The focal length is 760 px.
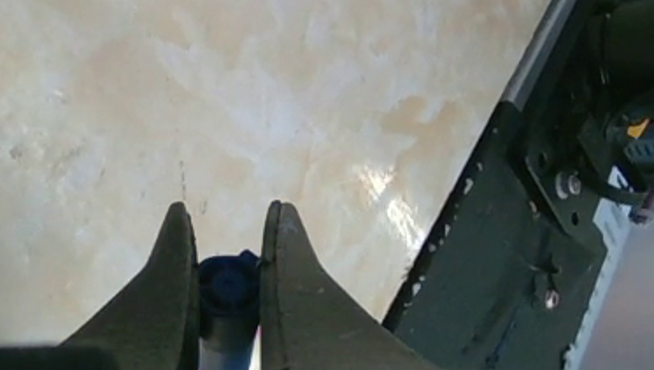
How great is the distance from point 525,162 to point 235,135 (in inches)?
6.34

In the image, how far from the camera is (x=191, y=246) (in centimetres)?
11.7

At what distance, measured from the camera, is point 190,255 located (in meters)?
0.113

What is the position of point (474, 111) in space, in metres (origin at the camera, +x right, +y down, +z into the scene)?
(0.063, -0.032, 0.336)

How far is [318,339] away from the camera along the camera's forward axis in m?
0.085

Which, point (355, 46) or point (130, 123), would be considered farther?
point (355, 46)

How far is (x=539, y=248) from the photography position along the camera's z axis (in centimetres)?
36.6

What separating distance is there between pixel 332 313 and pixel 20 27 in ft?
0.432

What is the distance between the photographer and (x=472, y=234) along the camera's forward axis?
331 millimetres

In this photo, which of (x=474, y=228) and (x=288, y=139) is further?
(x=474, y=228)

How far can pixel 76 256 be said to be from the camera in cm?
19.9

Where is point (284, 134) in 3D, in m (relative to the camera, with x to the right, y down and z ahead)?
(-0.015, -0.017, 0.253)

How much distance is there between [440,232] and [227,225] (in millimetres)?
113

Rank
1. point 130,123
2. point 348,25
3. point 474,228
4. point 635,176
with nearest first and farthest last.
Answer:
point 130,123
point 348,25
point 474,228
point 635,176

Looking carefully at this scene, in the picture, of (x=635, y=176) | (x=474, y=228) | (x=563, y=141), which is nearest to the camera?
(x=474, y=228)

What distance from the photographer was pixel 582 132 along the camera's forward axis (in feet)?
1.243

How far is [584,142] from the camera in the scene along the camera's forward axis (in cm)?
38.1

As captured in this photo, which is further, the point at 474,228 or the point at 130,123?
the point at 474,228

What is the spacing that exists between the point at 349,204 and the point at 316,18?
6.8cm

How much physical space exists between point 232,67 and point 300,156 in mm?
41

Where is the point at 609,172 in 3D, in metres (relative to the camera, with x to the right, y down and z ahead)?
(0.142, -0.007, 0.406)

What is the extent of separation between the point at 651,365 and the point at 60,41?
0.394 m

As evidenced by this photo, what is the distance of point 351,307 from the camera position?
97mm
